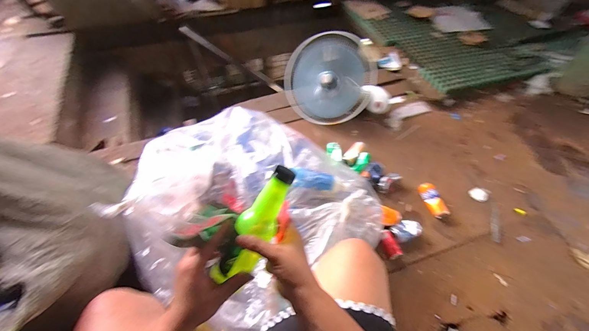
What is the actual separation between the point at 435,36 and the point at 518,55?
50.4 cm

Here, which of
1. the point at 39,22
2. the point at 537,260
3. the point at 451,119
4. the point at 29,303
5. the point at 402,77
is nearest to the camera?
the point at 29,303

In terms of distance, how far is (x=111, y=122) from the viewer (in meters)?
1.567

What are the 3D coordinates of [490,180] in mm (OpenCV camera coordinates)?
(907, 70, 1158)

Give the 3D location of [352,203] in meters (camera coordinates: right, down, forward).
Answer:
(0.184, 0.121, 0.793)

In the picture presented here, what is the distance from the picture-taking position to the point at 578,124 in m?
1.478

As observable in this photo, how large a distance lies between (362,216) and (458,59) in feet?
4.387

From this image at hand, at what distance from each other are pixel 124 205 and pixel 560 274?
4.966 feet

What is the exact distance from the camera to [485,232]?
1034 millimetres

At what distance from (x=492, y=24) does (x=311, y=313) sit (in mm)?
2310

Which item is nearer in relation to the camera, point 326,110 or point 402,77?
point 326,110

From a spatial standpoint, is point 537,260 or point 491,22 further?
point 491,22

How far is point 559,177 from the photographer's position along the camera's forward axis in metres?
1.228

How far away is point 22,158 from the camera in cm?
64.0

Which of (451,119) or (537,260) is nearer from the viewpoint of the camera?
(537,260)

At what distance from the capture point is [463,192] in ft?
3.728

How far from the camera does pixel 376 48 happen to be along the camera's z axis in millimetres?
1639

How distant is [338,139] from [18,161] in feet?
3.695

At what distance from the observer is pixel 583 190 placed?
1.228m

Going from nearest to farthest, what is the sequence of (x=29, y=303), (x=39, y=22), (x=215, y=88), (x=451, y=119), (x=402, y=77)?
(x=29, y=303), (x=451, y=119), (x=402, y=77), (x=39, y=22), (x=215, y=88)

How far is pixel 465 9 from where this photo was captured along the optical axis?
185.6 cm

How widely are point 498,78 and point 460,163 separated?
28.73 inches

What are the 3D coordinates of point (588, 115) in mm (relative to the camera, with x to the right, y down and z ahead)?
(1685, -286, 1430)
